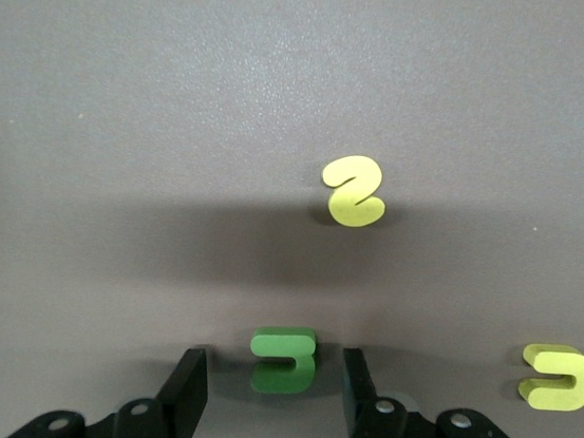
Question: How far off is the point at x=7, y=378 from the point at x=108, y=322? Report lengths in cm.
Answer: 4.7cm

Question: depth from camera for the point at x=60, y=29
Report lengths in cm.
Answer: 14.2cm

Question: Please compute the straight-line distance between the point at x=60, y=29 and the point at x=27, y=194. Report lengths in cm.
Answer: 6.0cm

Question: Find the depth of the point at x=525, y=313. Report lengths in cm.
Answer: 15.4cm

